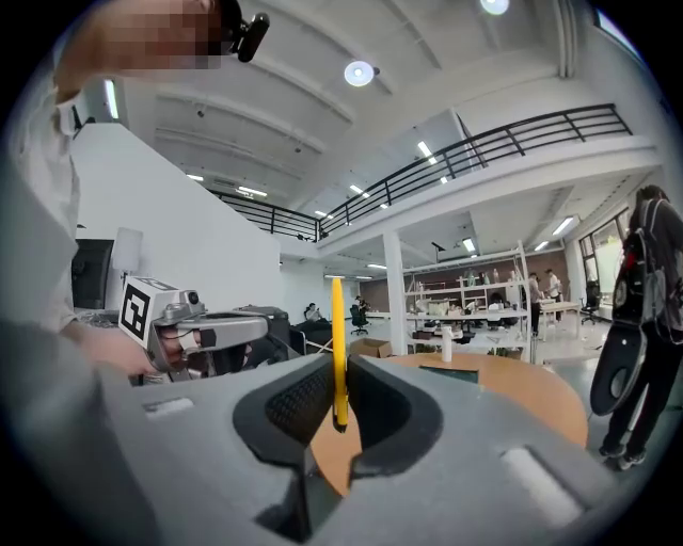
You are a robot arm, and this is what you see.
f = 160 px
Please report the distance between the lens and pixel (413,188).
Estimated at 267 cm.
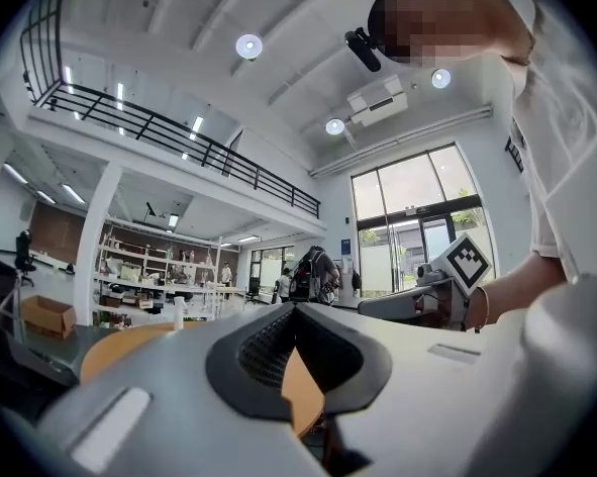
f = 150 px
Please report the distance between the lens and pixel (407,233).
Estimated at 357 cm.
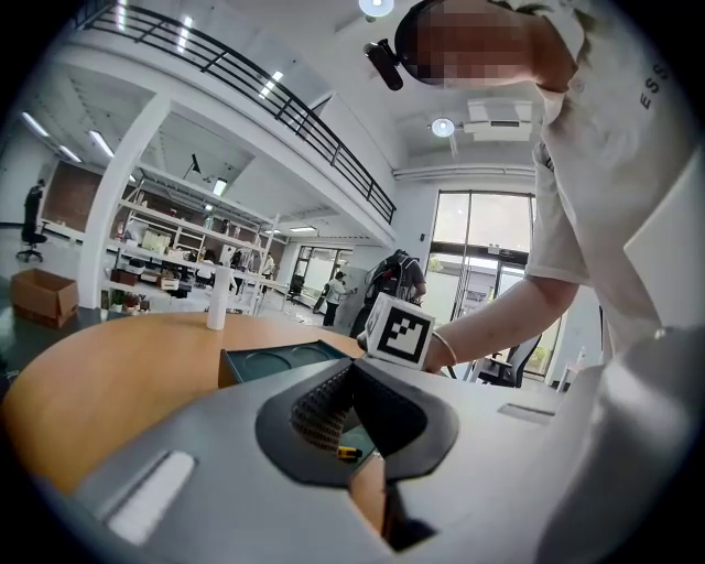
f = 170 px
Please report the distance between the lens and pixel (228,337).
Estimated at 39 cm.
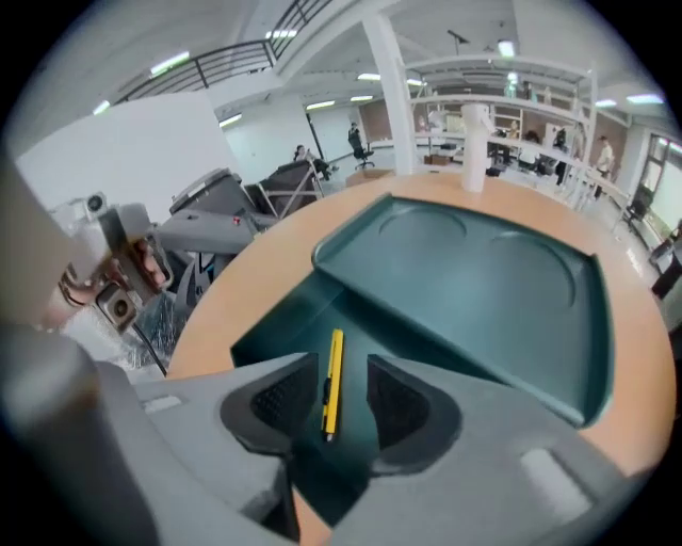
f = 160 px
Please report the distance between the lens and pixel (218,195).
Estimated at 84 cm.
